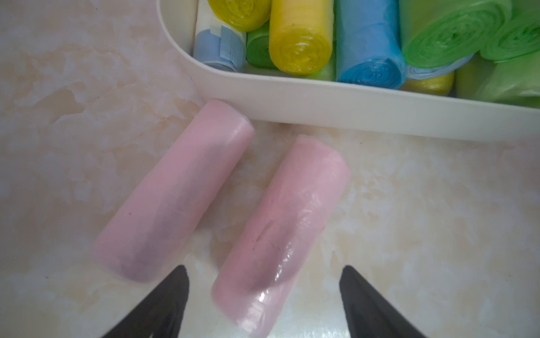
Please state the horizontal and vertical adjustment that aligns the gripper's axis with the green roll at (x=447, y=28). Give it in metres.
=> Shift 0.10 m to the right and 0.10 m up.
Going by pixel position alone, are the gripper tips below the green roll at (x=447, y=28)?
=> Yes.
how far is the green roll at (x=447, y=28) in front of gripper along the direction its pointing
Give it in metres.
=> About 0.06 m, forward only.
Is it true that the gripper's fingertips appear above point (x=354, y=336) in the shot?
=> Yes.
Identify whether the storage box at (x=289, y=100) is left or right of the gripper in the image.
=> I'd say right.
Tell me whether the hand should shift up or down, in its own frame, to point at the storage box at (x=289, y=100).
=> Move the gripper up.
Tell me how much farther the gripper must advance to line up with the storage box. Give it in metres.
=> 0.08 m in the pointing direction.
